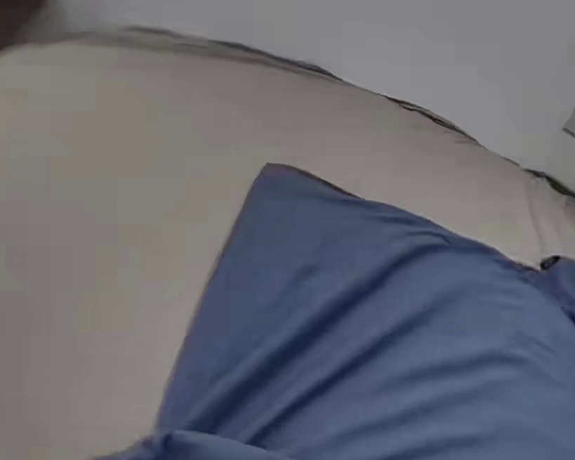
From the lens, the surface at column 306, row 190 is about 51 centimeters away.
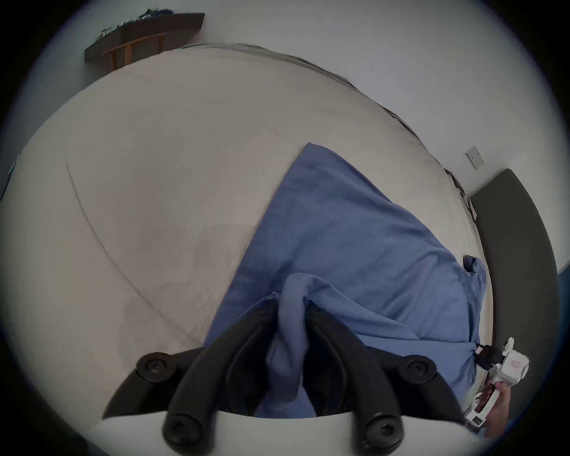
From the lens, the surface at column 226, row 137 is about 17 centimeters away.
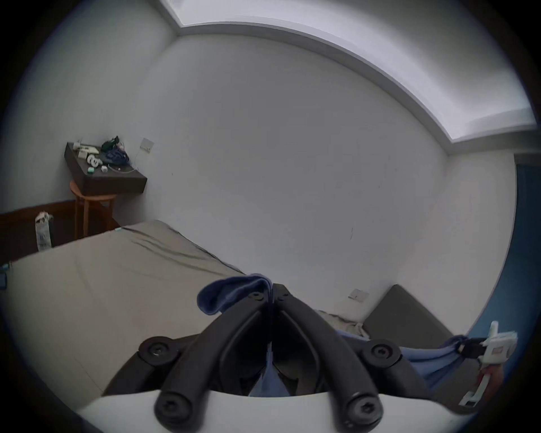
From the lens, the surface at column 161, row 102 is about 98 centimeters away.
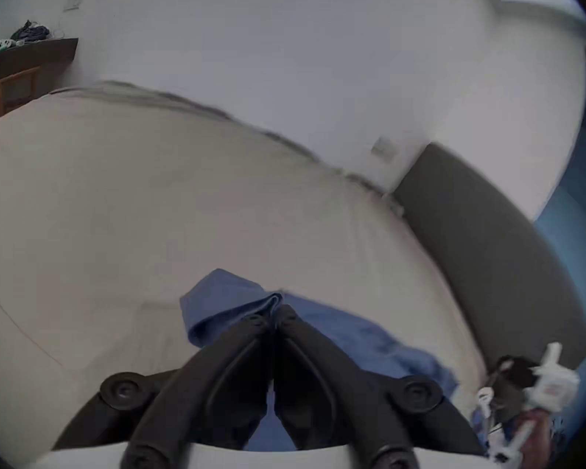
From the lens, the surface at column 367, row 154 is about 117 centimeters away.
